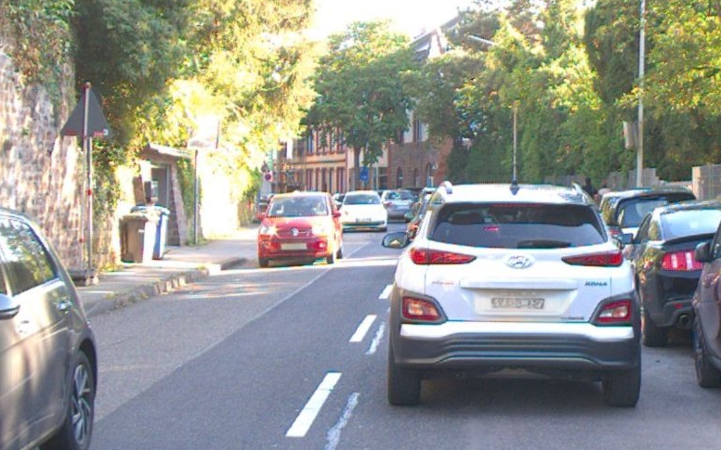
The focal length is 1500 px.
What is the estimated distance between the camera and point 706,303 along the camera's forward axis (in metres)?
11.7

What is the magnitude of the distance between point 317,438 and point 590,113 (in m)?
45.0

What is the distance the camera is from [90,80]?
2712 cm

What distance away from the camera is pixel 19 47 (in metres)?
21.5

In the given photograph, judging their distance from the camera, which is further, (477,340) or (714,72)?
(714,72)

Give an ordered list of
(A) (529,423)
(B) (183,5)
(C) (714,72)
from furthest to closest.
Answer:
1. (C) (714,72)
2. (B) (183,5)
3. (A) (529,423)

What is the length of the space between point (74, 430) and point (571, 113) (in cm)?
5085

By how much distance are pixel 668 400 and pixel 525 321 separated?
174 centimetres

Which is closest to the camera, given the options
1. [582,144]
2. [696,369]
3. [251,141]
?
[696,369]

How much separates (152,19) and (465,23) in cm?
5149

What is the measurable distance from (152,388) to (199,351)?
275 centimetres

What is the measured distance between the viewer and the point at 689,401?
11.1 metres

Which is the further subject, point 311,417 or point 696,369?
point 696,369

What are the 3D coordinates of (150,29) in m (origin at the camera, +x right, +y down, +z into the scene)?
(-3.51, -3.14, 25.45)

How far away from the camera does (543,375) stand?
10.7 meters

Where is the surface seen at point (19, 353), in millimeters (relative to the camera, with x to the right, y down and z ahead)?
(-1620, 583, 7347)

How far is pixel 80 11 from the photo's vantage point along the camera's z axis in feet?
83.3

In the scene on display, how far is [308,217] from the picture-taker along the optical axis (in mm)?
32259

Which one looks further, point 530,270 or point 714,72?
point 714,72

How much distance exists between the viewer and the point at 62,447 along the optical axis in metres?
8.55

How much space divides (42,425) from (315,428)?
2.34m

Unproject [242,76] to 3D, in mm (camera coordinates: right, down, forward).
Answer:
(-3786, -4590, 48913)

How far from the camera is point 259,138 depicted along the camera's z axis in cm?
5500
